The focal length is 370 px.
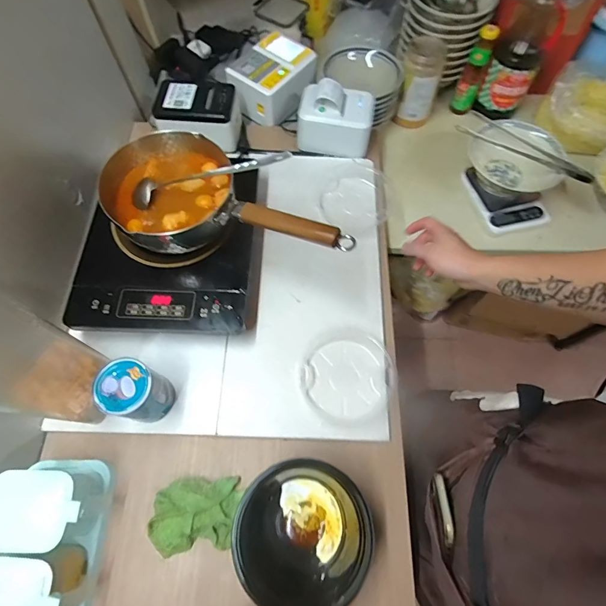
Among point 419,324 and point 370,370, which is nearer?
point 370,370

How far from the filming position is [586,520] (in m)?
0.253

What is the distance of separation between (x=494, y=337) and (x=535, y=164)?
2.930 ft

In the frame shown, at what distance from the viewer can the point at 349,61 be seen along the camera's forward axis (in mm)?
826

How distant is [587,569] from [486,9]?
3.171ft

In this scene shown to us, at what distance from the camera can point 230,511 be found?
1.659 ft

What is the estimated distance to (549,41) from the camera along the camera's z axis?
31.88 inches

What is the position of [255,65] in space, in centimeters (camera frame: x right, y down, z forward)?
(-10.1, -50.5, 77.8)

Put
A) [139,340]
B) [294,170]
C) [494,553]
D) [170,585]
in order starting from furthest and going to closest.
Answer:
1. [294,170]
2. [139,340]
3. [170,585]
4. [494,553]

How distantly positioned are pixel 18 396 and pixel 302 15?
3.038 ft

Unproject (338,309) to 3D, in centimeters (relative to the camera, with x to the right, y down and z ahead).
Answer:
(6.2, 1.2, 63.8)

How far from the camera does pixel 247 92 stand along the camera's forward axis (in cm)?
78.0

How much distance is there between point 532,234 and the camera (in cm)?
78.2

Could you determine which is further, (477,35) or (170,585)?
(477,35)

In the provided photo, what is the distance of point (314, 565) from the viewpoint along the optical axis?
1.616 feet

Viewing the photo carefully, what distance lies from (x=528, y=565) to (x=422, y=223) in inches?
17.97

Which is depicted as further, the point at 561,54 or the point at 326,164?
the point at 561,54

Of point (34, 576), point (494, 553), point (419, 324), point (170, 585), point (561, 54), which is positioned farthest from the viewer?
point (419, 324)

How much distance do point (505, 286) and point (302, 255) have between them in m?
0.335

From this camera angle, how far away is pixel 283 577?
0.463 meters

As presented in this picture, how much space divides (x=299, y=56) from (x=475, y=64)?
39.7 cm

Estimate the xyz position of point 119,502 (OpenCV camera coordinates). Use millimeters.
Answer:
(-261, 284, 522)

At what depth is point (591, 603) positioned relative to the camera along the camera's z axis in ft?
0.706
